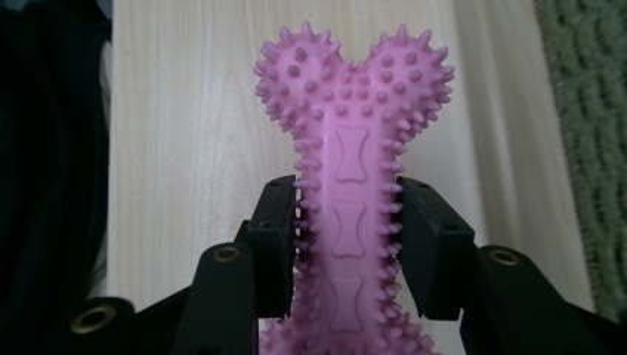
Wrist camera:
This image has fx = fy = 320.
Do you think the pink spiked bone toy at (348,184) or the spot at pixel (135,144) is closer to the camera? -> pink spiked bone toy at (348,184)
Farther one, the spot at pixel (502,73) or the spot at pixel (453,250)? -> spot at pixel (502,73)
What's the spatial distance between the pink spiked bone toy at (348,184) and the spot at pixel (326,222), in metres? Leave out the unit. -> 0.011
The spot at pixel (297,74) — depth, in metres? Leave out the unit. -> 0.082
Where along the depth axis is the spot at pixel (326,222), counting from the camera, in metres? Leave out the unit. -> 0.078
